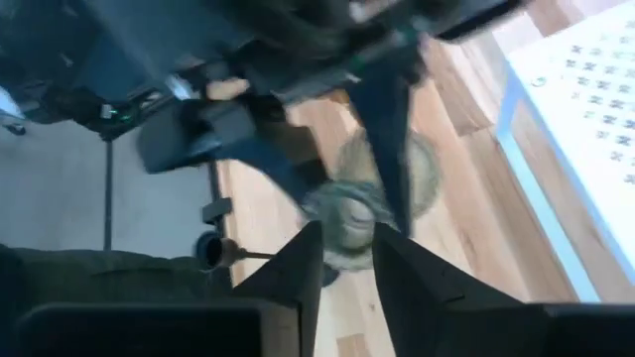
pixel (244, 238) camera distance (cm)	49.3
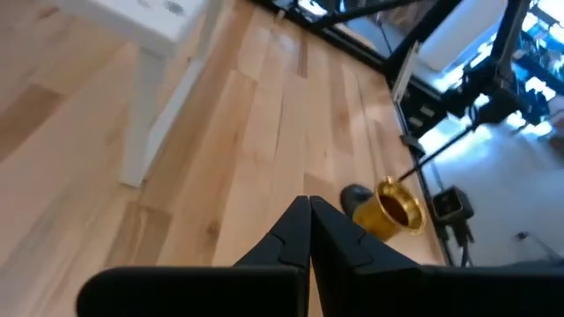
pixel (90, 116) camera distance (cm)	27.2
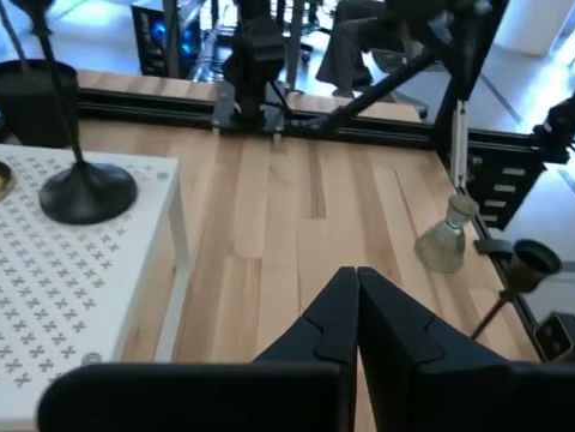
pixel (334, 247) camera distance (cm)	53.1
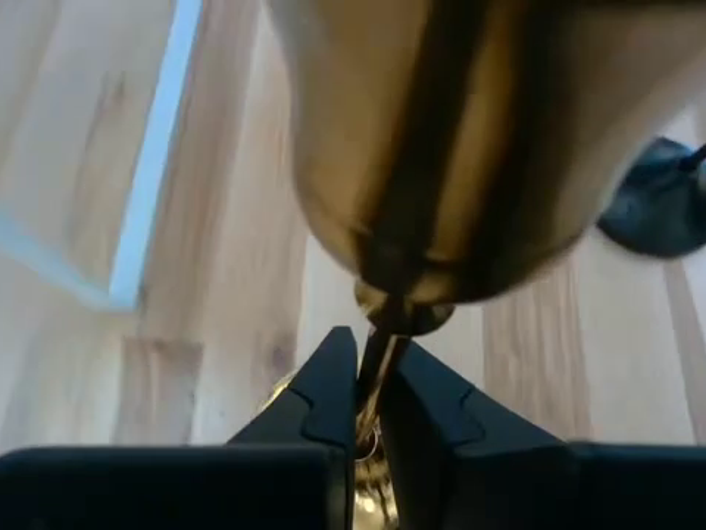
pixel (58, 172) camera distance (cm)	25.8
